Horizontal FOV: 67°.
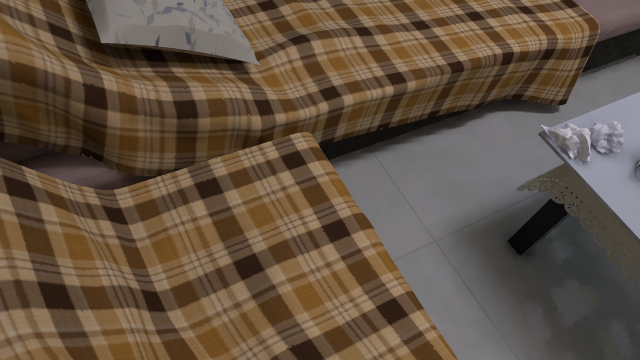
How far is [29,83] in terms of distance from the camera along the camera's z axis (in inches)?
33.83

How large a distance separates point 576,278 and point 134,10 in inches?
56.71

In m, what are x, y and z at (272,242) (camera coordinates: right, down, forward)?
(-0.100, 0.132, 1.023)

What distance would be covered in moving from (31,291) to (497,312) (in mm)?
1184

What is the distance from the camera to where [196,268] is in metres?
0.97

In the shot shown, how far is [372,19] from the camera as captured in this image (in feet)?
4.92

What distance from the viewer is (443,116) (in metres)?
1.72

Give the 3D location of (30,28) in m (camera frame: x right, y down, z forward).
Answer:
(-0.563, -0.295, 0.941)

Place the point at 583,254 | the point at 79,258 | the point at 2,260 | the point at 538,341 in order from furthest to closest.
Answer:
the point at 583,254 > the point at 538,341 > the point at 79,258 > the point at 2,260

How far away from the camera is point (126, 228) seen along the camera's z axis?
985 mm

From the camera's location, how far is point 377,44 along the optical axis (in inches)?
56.96

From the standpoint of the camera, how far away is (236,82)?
3.910 ft

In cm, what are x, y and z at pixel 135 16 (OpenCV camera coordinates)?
(-38.7, -34.3, 101.6)

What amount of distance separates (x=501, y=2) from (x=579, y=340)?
1.11 metres

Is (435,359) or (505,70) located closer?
(435,359)

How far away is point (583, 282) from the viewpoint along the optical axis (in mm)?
1494

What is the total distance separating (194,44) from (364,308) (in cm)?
70.5

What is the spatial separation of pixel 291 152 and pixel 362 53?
1.410 feet

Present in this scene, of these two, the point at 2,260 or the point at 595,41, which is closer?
the point at 2,260

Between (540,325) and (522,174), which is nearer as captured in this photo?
(540,325)

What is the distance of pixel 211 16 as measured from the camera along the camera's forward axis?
1163 millimetres

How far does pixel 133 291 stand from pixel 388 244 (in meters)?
0.81

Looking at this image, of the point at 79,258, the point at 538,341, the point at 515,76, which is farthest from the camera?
the point at 515,76
